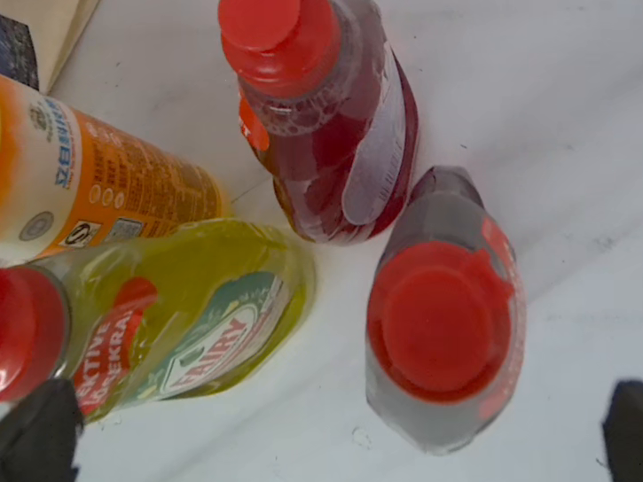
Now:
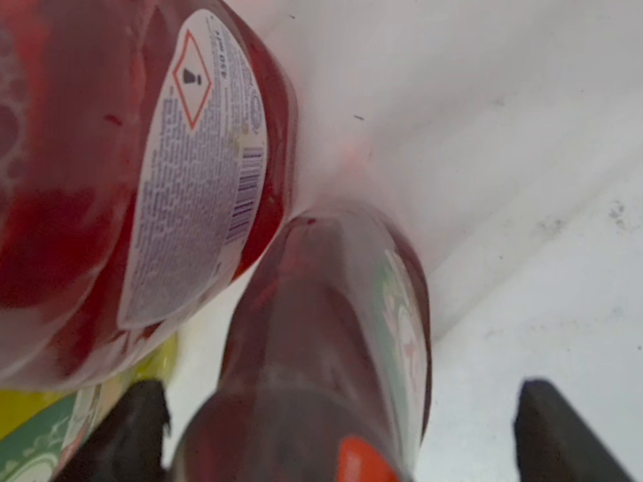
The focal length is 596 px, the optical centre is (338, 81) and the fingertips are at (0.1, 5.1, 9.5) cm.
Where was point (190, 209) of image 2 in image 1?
[371, 164]
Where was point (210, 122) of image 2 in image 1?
[388, 112]
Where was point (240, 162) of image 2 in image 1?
[393, 147]
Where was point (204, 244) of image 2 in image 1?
[372, 190]
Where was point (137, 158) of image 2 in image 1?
[372, 116]
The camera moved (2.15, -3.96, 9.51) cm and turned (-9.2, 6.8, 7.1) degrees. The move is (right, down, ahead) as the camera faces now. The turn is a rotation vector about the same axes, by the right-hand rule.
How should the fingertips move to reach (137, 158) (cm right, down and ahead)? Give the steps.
In image 1: (372, 116)
Lens distortion: small
Without the rotation = (372, 116) rotated by (9.2, -6.8, -7.1) degrees = (299, 20)
Disparity in x = 299 − 137 = 162 px
Pixels from centre = 299 − 338 = -39 px
Depth = (focal length × move right − pixels from centre × move ahead) ÷ disparity = (596 × 2.15 − (-39) × 9.51) ÷ 162 = (1281.4 − (-370.89)) ÷ 162 = 1652.29 ÷ 162 = 10.2 cm
Right of the camera = (x − centre x) × depth ÷ focal length = (137 − 338) × 10.2 ÷ 596 = -3.4 cm
Down from the camera = (y − centre y) × depth ÷ focal length = (158 − 81) × 10.2 ÷ 596 = 1.3 cm
From the fingertips = (right, down, depth) − fingertips = (-3.4, 1.3, 10.2) − (0.1, 5.1, 9.5) = (-3.5, -3.8, 0.7) cm
Is that point where the fingertips would close? no
